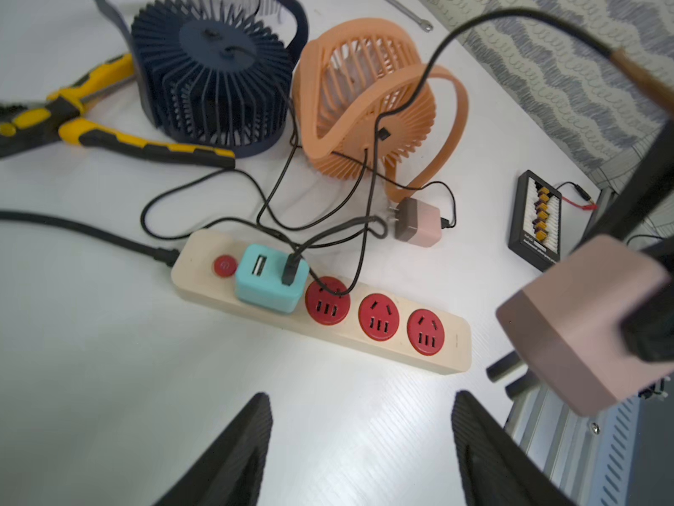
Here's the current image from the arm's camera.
Suppose the image is a map with north at the top. Is the adapter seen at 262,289 north of the dark fan seen at 214,65? no
In standard pixel coordinates, does the orange fan seen at 360,69 have a larger x-coordinate than the dark fan seen at 214,65? yes
Would lifting the dark fan seen at 214,65 straight up in the picture leave it on the left side of the image? yes
If pixel rows were numbered from the bottom of the photo upward, which of the adapter or the dark fan seen at 214,65 would sit on a higher-numbered row? the dark fan
